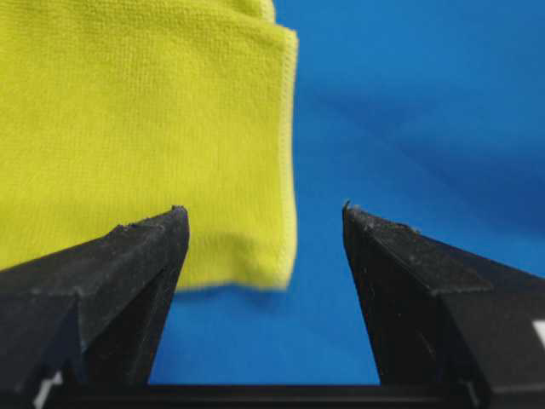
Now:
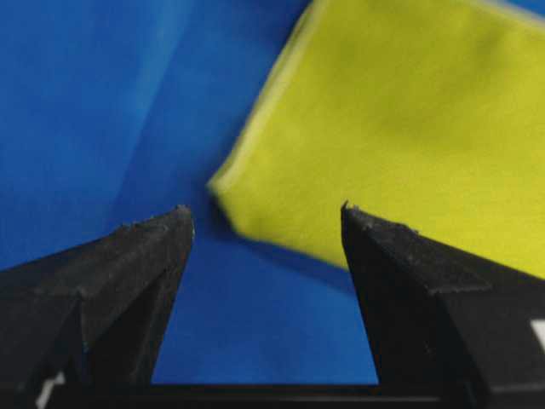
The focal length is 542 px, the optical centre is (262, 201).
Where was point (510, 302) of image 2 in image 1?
on the gripper
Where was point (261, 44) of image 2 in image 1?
out of view
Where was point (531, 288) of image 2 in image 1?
on the gripper
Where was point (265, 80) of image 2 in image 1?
out of view
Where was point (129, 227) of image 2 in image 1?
on the gripper
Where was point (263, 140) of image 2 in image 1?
out of view
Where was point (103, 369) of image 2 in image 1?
on the gripper
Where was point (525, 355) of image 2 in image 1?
on the gripper
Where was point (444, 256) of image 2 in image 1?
on the gripper
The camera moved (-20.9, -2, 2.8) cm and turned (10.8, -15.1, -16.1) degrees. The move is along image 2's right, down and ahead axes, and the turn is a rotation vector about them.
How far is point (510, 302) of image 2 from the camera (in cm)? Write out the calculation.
Match in image 1: it moves with the camera, so can't triangulate
Depth by eye ≈ 9.0 cm
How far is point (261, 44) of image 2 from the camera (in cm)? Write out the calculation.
Match in image 1: out of view, so can't triangulate
Depth by eye ≈ 27.3 cm
